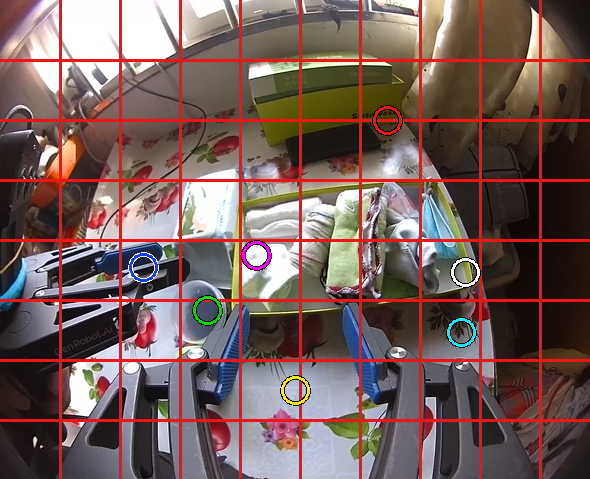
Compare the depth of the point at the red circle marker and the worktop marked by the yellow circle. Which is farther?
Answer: The point at the red circle marker
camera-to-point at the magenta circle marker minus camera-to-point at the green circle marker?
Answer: About 0.044 m
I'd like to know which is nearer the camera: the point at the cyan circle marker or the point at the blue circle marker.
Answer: The point at the blue circle marker
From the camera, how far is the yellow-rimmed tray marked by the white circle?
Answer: About 0.216 m
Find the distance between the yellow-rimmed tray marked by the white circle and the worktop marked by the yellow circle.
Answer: About 0.245 m
